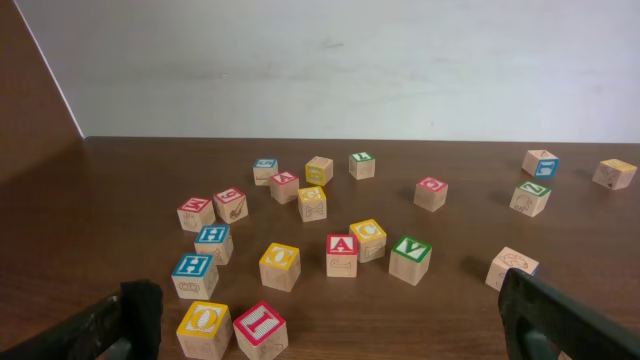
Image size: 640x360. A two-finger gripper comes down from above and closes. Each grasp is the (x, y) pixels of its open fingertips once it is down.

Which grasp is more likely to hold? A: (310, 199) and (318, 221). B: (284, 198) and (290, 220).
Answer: A

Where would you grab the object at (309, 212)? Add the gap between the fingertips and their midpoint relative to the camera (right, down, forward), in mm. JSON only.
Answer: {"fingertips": [[292, 213], [332, 207]], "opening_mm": 52, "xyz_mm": [-11, 37, 414]}

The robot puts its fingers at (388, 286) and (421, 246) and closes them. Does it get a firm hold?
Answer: Yes

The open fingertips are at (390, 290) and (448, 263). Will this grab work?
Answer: Yes

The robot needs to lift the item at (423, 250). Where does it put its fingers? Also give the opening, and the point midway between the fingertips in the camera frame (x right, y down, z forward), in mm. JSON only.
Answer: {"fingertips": [[391, 240], [444, 287]], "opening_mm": 77, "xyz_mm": [97, 83, 330]}

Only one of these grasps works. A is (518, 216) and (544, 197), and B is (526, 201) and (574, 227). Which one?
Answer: A

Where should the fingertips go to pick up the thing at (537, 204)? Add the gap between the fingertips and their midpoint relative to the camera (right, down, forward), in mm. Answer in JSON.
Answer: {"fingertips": [[504, 205], [553, 206]], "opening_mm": 60, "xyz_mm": [265, 32, 410]}

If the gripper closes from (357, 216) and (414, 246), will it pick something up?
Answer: No

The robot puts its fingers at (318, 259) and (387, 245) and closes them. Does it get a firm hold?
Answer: Yes

